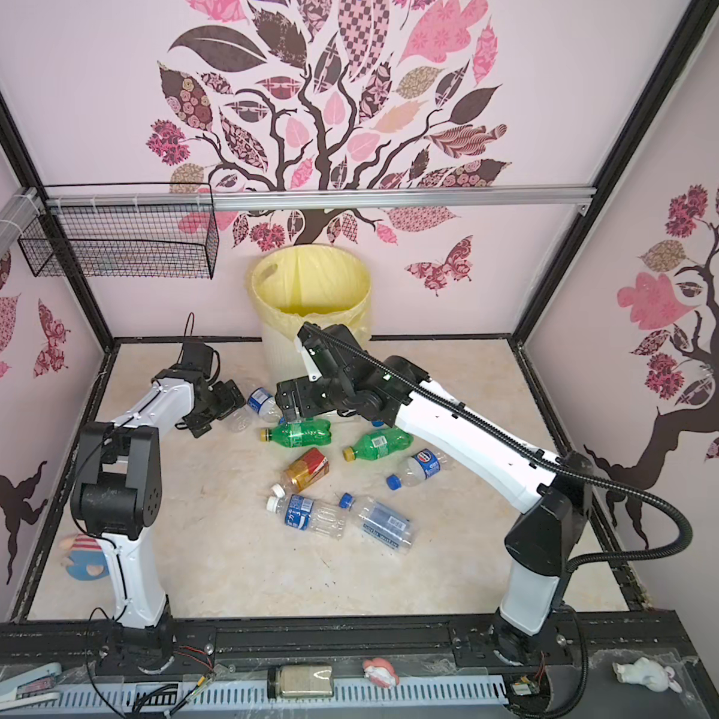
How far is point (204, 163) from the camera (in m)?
0.898
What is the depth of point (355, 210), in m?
1.003
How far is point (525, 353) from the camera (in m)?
1.265
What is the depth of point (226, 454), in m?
1.002
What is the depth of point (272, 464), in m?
0.983
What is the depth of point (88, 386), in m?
1.186
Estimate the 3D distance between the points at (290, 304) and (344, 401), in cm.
59.1
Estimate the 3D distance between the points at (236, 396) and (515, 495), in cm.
58.7
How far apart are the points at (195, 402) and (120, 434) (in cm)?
19.2
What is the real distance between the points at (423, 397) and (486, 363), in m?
0.754
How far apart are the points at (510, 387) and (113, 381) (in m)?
1.044
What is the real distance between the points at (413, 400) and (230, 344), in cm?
76.7
